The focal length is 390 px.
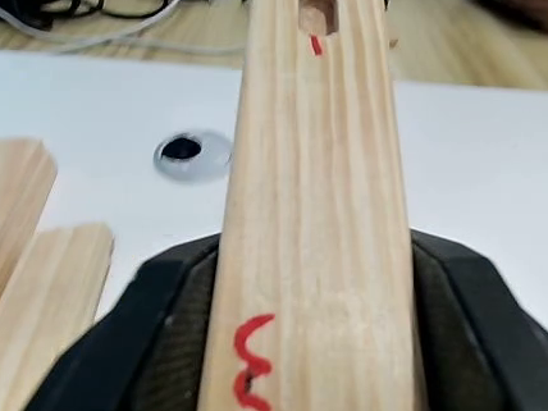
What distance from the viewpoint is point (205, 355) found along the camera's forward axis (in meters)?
0.074

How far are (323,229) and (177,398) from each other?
0.139 feet

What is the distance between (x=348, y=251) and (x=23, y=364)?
0.513 feet

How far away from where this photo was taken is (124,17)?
46.5 centimetres

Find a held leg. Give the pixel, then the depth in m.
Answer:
[314, 141], 0.098 m

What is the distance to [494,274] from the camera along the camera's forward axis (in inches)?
2.58

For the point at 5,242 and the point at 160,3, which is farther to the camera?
the point at 160,3

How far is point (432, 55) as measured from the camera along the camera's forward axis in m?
0.451

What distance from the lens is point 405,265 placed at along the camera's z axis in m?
0.080

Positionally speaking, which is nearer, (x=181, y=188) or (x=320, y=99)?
(x=320, y=99)

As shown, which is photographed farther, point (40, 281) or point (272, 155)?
point (40, 281)

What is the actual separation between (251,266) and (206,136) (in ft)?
0.796

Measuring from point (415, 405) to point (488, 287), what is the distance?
0.025 metres

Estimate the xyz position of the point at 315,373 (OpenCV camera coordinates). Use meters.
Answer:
(0.008, 0.031, 0.069)

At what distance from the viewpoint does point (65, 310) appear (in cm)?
18.6

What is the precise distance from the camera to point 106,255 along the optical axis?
0.695 feet

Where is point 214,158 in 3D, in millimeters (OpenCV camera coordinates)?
(-43, -35, 293)

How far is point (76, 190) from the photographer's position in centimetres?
26.7
